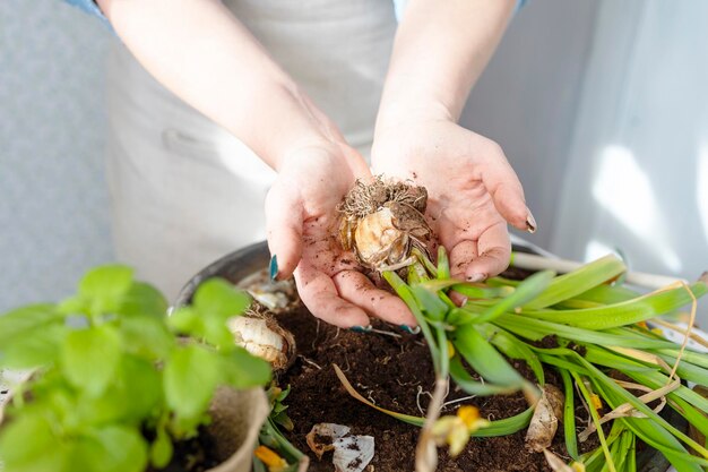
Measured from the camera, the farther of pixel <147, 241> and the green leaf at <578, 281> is pixel <147, 241>.
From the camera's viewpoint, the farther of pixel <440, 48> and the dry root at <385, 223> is pixel <440, 48>.
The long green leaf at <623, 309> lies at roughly 23.7 inches from the camera.
